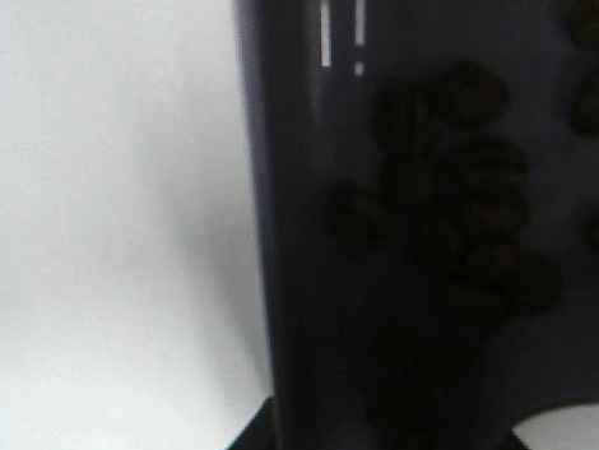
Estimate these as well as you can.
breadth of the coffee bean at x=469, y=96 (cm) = 1.0
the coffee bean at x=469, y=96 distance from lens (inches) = 3.7
